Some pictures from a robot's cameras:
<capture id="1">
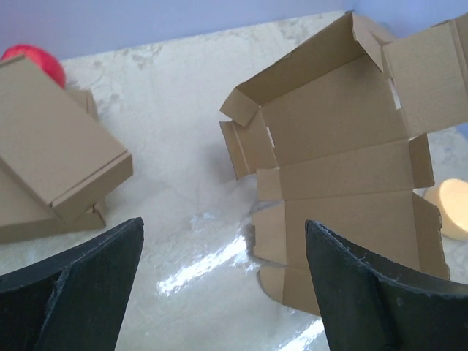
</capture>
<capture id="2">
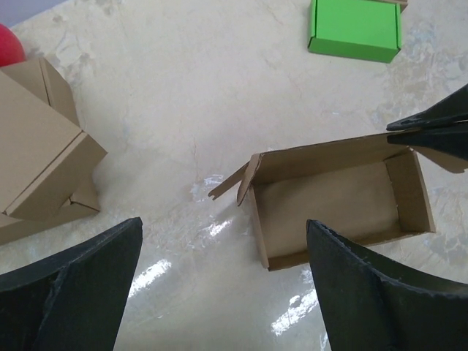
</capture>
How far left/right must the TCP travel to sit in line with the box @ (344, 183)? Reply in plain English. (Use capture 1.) Approximately 12.4 cm right.
